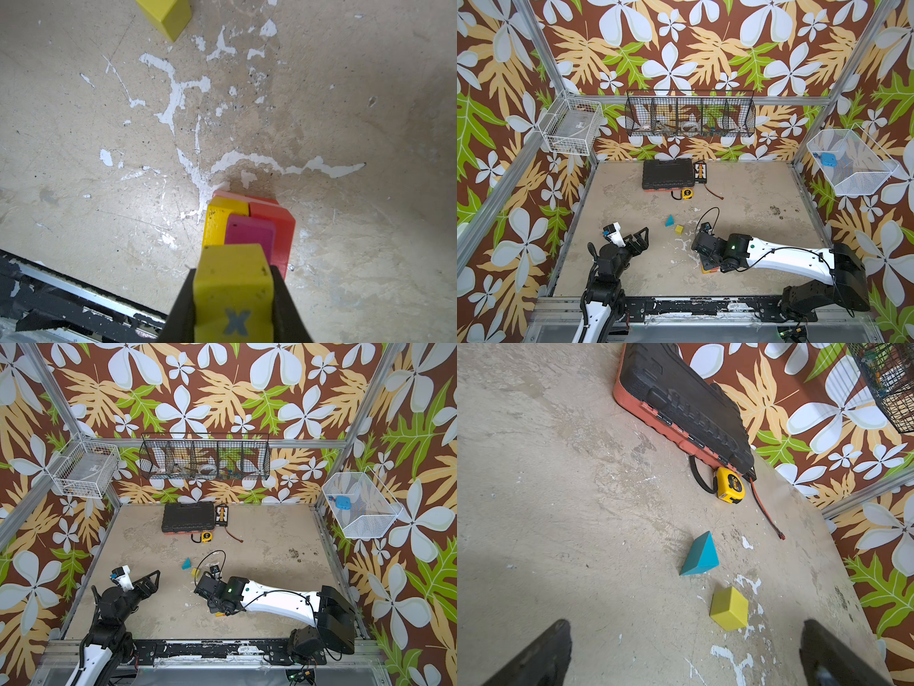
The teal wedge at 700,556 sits 26.1 centimetres from the camera.
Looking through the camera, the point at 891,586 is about 71.2 centimetres away.
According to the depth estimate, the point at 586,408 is 27.8 centimetres from the camera.
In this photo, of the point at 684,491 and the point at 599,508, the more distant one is the point at 684,491.
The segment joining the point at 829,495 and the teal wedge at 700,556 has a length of 80.1 centimetres.
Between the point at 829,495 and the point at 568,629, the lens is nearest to the point at 568,629.
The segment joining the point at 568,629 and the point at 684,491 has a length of 25.9 centimetres.
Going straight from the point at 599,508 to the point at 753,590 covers 24.5 centimetres.
